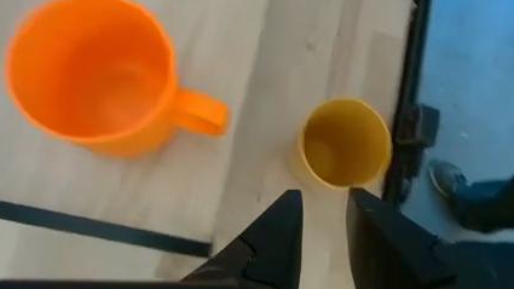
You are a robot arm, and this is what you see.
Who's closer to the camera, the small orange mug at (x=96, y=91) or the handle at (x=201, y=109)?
The handle is the nearer one.
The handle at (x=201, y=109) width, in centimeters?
Something like 3.2 centimeters.
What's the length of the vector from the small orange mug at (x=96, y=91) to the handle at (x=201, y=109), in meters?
The distance is about 0.099 meters.
